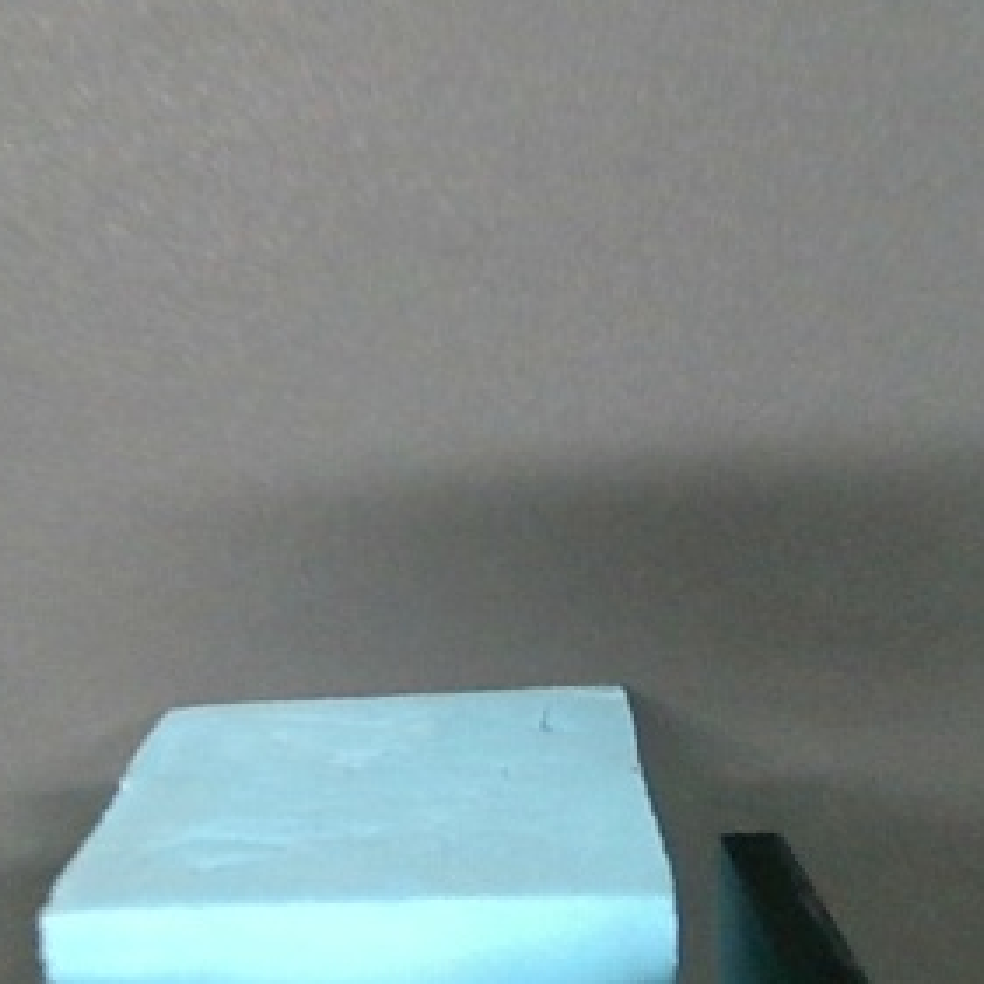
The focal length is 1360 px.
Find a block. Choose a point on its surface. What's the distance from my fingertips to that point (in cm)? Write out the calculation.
Where the fingertips would meet: pixel (324, 927), depth ≈ 16.4 cm
Block: pixel (365, 933), depth ≈ 12.5 cm
Forward = object depth − fingertip depth = 12.5 − 16.4 = -3.9 cm
Right of the fingertips ≈ 0.6 cm
Down from the fingertips ≈ -1.4 cm
Straight-line distance = √(forward² + right² + down²) = √((-3.9)² + 0.6² + (-1.4)²) = 4.2 cm
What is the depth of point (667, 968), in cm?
12.4
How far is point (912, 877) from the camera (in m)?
0.180
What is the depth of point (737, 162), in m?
0.171
